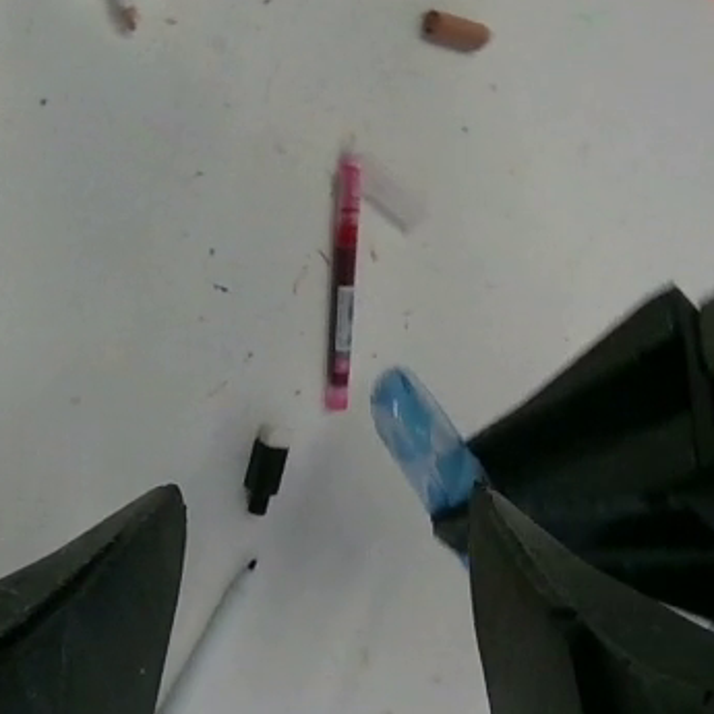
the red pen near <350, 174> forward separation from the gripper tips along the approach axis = 22 cm
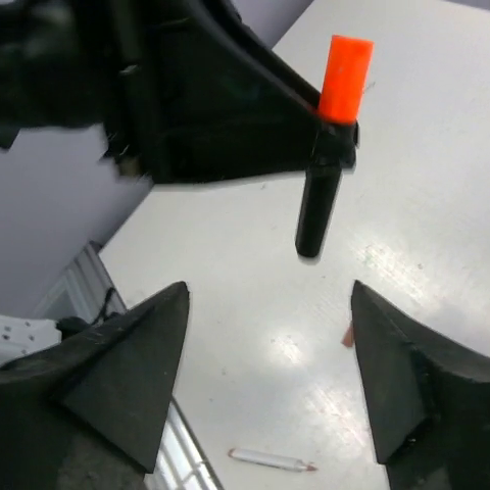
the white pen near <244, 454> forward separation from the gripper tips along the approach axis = 3 cm
